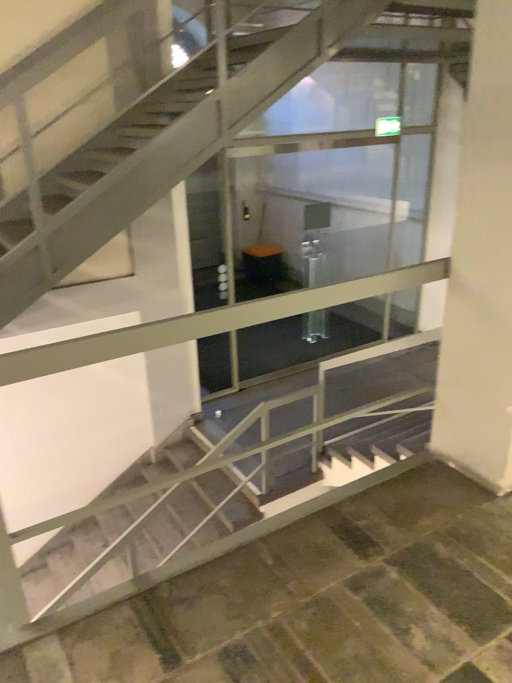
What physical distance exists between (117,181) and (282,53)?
5.12 feet

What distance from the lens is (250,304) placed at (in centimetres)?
188

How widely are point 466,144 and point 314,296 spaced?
82 cm

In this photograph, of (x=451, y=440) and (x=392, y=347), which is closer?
(x=451, y=440)

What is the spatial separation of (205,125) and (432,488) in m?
2.73

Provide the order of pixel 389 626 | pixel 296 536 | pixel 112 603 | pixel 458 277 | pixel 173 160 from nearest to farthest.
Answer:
pixel 389 626
pixel 112 603
pixel 296 536
pixel 458 277
pixel 173 160

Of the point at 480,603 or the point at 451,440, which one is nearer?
the point at 480,603

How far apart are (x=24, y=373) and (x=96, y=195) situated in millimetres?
2316

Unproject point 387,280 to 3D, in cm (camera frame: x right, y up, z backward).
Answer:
(49, 20, -209)

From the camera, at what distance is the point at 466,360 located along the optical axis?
2.28 metres

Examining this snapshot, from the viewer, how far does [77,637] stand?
1.73 metres

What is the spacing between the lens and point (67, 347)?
160 cm

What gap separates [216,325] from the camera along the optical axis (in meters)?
1.71

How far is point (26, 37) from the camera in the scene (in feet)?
14.6

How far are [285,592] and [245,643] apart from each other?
23 cm

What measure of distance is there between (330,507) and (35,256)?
7.82 feet

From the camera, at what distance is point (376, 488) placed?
7.65 feet

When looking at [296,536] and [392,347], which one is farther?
[392,347]

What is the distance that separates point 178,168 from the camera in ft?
12.4

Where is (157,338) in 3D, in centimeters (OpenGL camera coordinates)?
(-28, -1, -163)

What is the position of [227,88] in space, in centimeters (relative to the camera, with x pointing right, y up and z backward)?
(-19, 166, -384)

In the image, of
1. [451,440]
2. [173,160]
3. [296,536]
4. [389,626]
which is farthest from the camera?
[173,160]

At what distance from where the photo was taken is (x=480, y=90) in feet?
6.53
